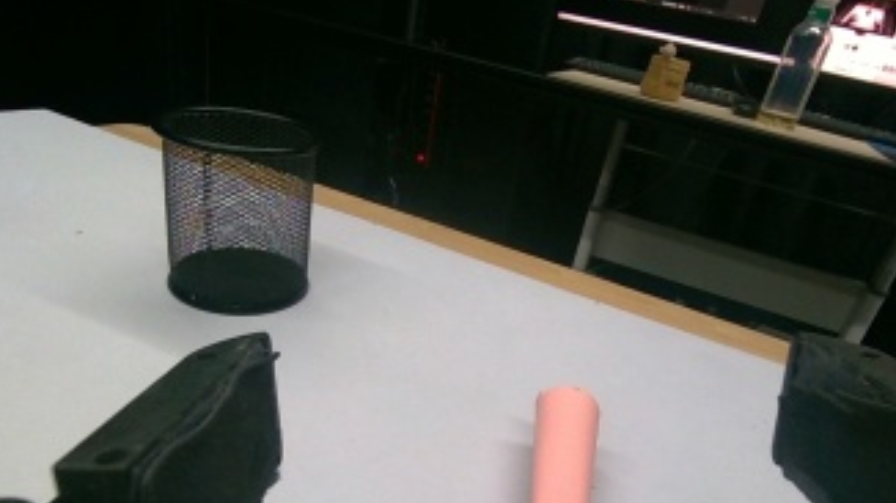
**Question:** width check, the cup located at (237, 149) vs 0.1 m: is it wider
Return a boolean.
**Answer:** false

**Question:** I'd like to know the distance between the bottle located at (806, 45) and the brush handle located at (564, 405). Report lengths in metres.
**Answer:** 1.217 m

